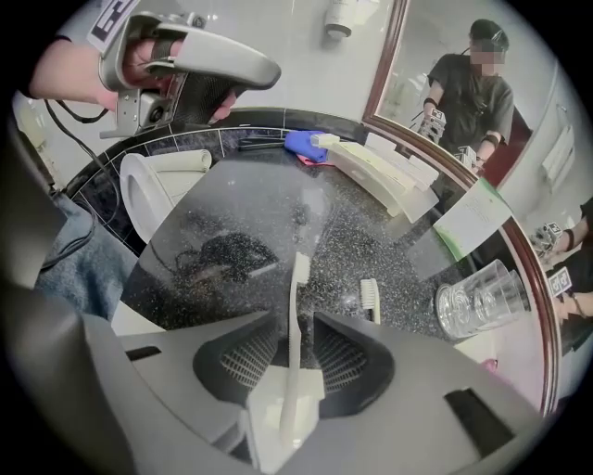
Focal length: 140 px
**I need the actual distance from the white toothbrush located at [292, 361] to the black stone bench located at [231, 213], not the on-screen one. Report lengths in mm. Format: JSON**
{"result_mm": 192}

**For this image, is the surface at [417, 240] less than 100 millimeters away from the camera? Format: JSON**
{"result": false}

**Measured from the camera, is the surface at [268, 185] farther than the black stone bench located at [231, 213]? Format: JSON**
{"result": true}

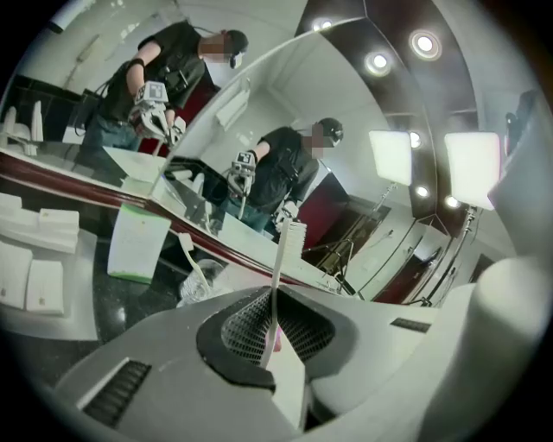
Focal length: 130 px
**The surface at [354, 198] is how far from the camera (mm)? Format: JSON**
{"result_mm": 1999}

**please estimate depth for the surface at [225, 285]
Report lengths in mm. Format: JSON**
{"result_mm": 337}

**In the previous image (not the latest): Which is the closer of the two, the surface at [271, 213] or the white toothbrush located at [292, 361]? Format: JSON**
{"result": "white toothbrush located at [292, 361]"}

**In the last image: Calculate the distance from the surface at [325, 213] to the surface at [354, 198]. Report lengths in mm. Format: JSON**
{"result_mm": 632}

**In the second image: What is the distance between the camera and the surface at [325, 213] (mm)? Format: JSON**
{"result_mm": 1963}

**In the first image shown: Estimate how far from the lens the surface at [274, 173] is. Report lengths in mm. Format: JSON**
{"result_mm": 262}

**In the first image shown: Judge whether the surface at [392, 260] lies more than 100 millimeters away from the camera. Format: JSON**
{"result": true}

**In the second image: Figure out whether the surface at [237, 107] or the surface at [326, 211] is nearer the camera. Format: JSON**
{"result": "surface at [237, 107]"}

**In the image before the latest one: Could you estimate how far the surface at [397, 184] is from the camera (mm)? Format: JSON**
{"result_mm": 196}

